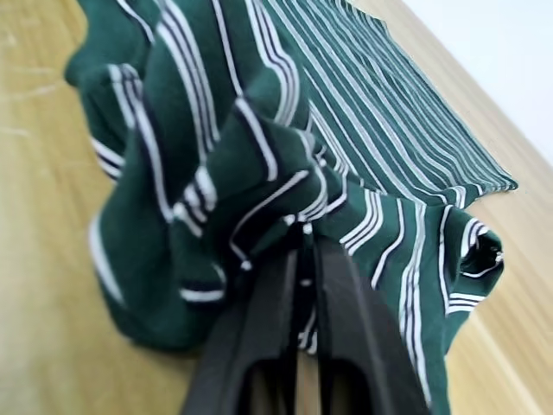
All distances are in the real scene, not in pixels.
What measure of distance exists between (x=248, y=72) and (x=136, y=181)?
5.6 cm

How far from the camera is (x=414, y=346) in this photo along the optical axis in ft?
0.448

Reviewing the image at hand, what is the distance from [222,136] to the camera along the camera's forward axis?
0.263ft

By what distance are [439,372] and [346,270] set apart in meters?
0.118

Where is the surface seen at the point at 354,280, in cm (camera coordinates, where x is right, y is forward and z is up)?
(2.0, 6.8, -1.5)

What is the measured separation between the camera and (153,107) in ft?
0.296

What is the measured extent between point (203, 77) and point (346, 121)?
16.2 cm

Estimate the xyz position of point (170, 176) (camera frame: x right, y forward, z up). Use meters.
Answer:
(-0.039, 0.095, 0.016)

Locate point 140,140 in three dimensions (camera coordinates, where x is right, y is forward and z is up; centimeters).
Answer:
(-4.8, 9.2, 2.9)

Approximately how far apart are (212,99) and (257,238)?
0.174 feet

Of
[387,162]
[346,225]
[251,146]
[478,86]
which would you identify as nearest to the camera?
[251,146]

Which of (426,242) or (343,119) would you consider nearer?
(426,242)

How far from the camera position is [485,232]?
17.7cm

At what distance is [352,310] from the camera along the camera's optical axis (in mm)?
61

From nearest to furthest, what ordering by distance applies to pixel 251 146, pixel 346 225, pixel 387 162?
1. pixel 251 146
2. pixel 346 225
3. pixel 387 162

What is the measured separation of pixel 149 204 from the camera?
0.306 feet

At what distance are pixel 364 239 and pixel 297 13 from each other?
0.285 metres

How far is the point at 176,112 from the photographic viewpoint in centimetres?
9.2

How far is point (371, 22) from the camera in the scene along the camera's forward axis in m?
0.387

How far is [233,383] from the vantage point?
0.050 m

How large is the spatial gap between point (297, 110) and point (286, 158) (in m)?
0.033

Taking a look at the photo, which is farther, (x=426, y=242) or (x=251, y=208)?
(x=426, y=242)

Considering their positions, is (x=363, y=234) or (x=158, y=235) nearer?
(x=158, y=235)
